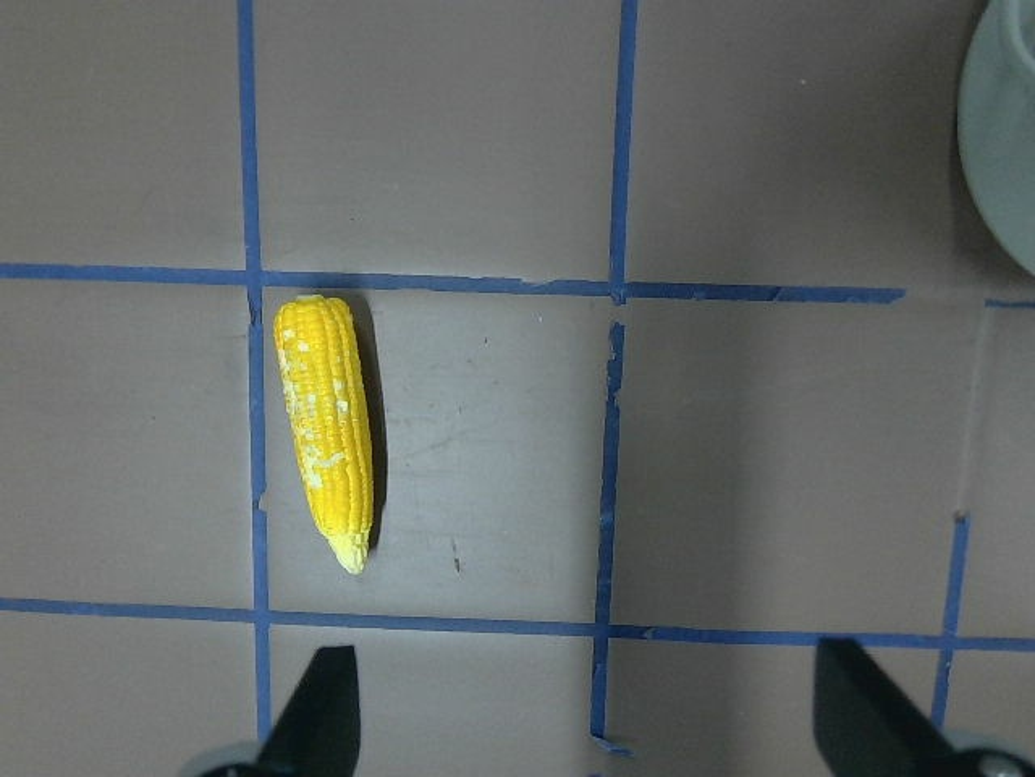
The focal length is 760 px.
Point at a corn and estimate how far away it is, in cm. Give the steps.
Location: (314, 332)
Endpoints: (308, 297), (353, 573)
Apparent span = sqrt((353 - 308)^2 + (573 - 297)^2) = 280 px
Real span ≈ 18.1 cm
Depth = focal length * real span / apparent span = 760 * 18.1 / 280 = 49.1 cm
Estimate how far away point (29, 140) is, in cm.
47.3
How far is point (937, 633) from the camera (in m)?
0.52
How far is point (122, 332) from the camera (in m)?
0.50
